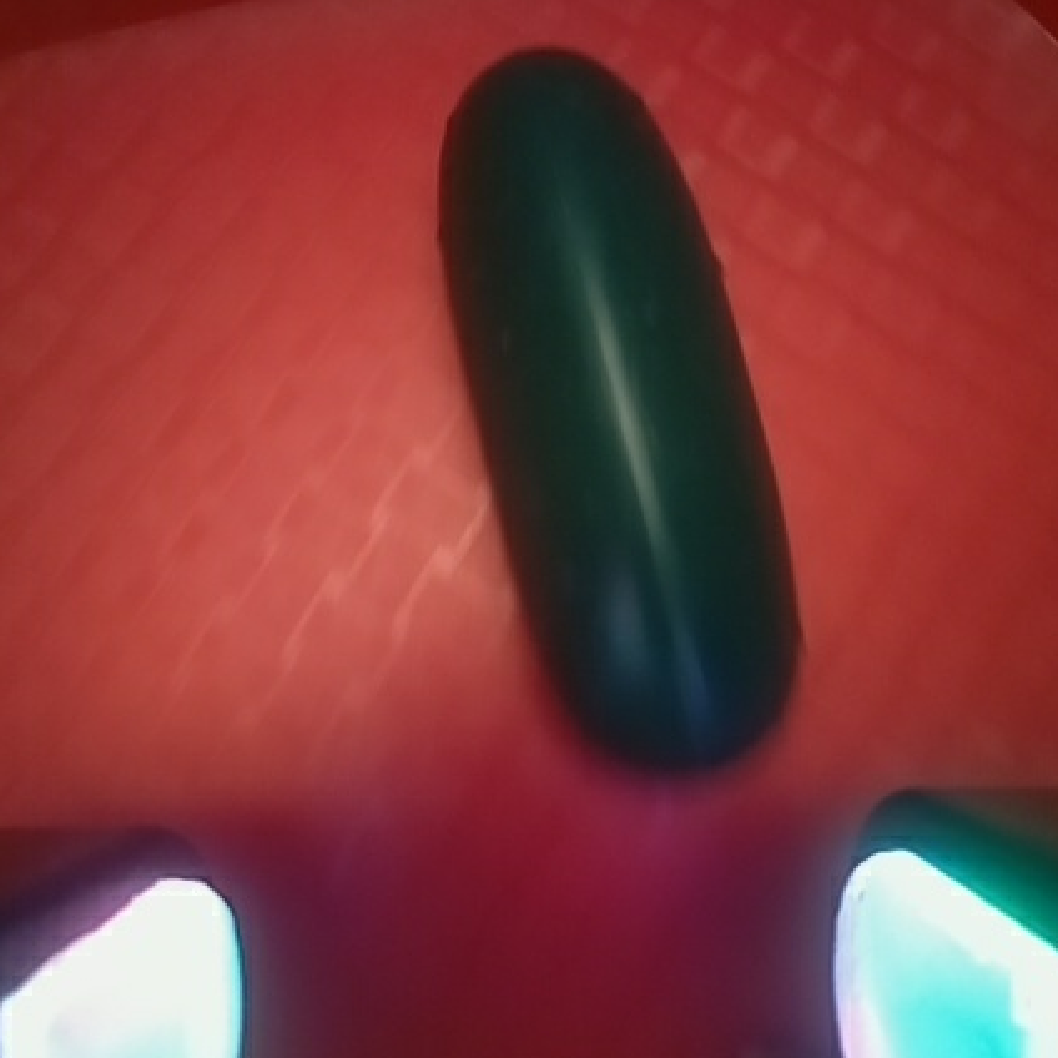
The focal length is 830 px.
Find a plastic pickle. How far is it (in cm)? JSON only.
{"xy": [617, 405], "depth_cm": 8.0}
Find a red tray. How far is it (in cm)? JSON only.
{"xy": [56, 455], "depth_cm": 9.6}
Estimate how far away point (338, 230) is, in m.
0.100
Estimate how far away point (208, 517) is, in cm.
9.6
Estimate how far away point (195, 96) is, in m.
0.101
